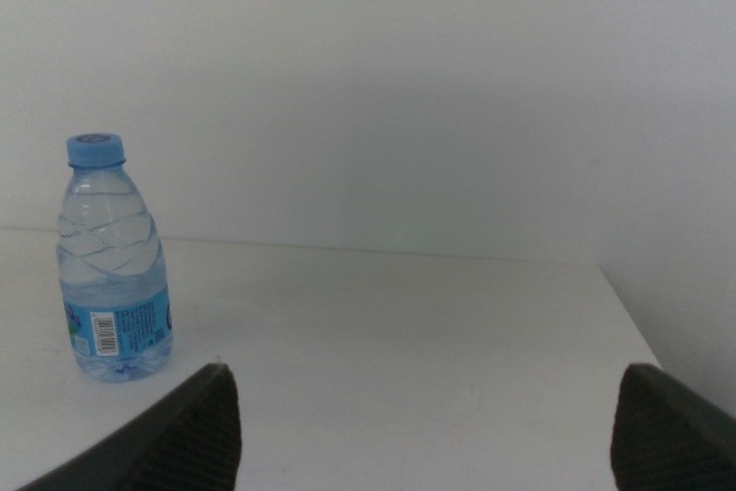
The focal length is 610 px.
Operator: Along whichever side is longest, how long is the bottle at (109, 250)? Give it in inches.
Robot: 6.5 in.
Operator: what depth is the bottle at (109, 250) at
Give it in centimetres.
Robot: 39.2 cm.
